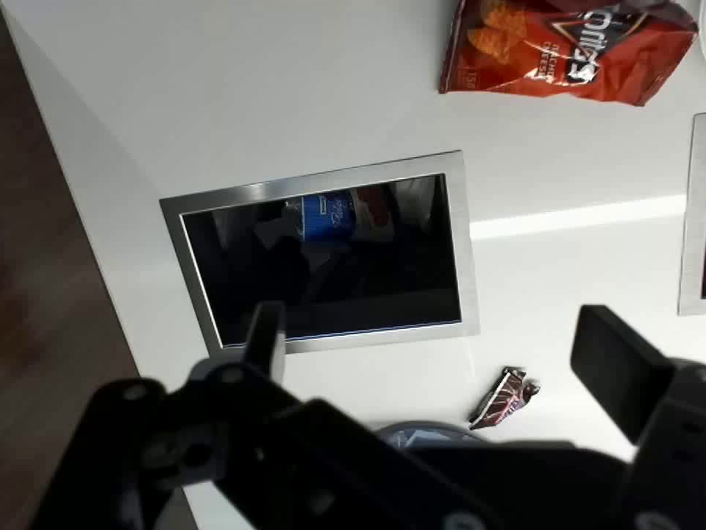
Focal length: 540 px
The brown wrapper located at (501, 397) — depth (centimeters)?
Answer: Around 56.7 cm
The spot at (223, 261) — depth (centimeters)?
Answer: Around 54.1 cm
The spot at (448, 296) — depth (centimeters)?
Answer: Around 53.7 cm
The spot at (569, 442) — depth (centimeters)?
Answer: Around 59.5 cm
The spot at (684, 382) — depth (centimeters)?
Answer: Around 11.5 cm
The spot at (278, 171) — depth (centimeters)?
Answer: Around 49.8 cm
